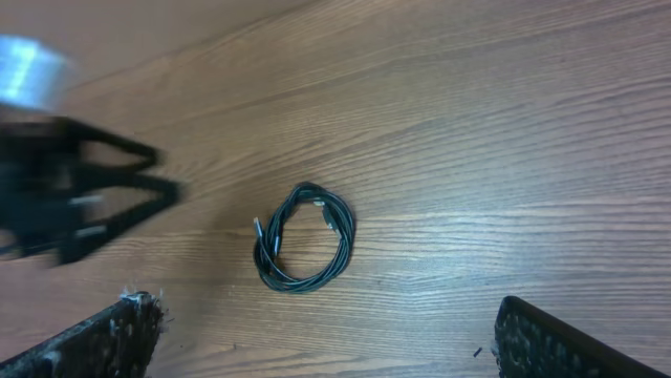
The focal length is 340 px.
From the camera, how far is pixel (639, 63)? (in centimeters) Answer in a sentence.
The distance between the lens and pixel (639, 63) is 36 centimeters.

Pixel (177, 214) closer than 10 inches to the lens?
no

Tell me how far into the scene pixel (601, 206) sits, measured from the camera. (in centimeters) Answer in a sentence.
Measured from the camera, pixel (601, 206) is 34 centimeters away.

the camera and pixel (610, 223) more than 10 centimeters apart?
yes

